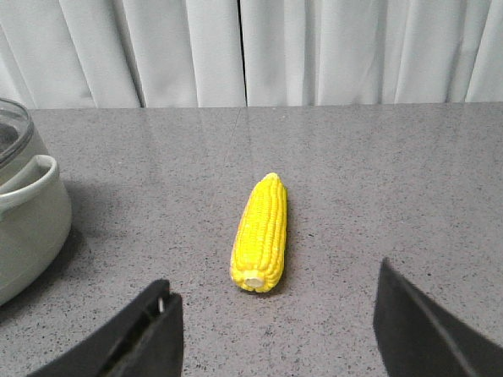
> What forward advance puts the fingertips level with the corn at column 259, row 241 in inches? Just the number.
10.1
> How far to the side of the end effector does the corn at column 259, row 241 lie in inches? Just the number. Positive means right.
-0.5
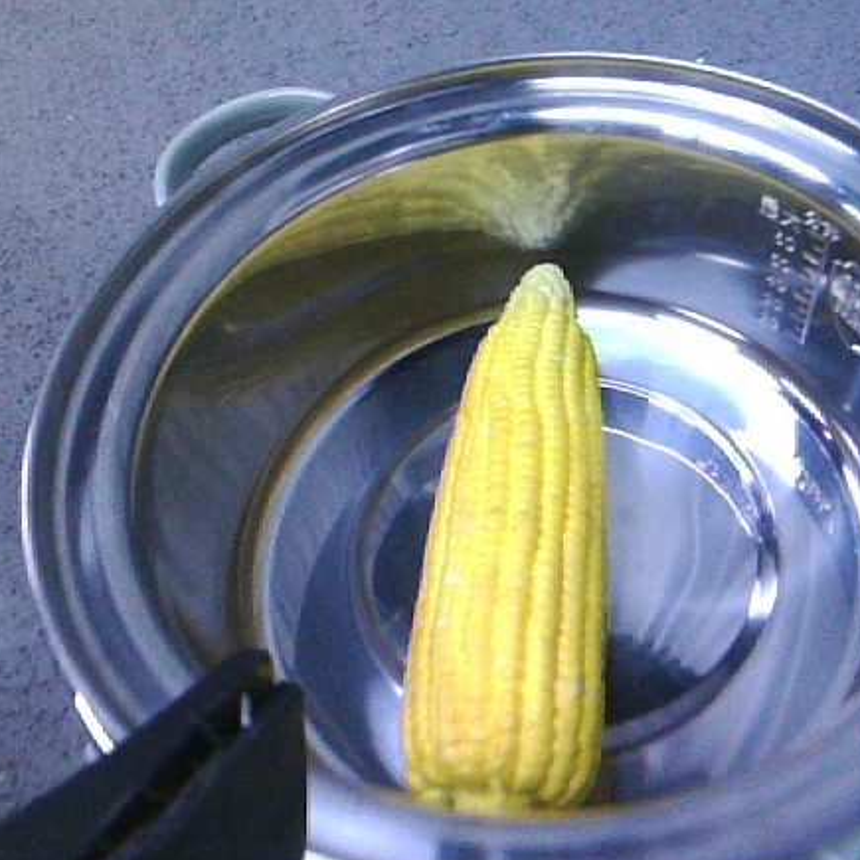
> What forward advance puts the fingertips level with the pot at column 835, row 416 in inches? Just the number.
7.2
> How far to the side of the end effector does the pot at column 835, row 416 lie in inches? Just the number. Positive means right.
3.1
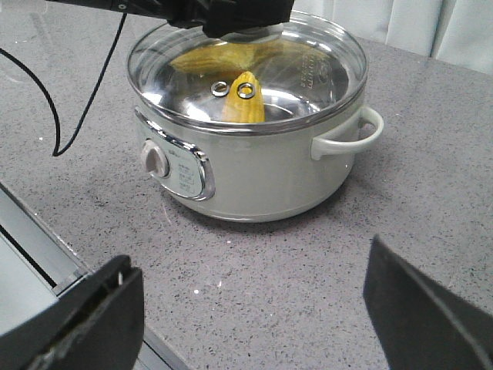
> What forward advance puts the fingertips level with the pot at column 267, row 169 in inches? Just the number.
8.7
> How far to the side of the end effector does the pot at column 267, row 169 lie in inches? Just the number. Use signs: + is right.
0.6
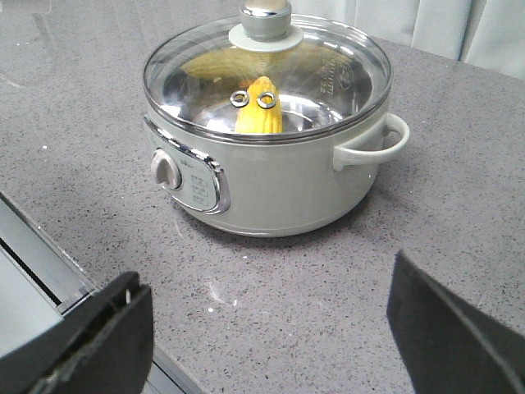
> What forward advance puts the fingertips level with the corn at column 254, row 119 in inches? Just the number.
10.4
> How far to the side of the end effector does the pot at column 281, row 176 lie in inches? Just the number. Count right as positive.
0.5
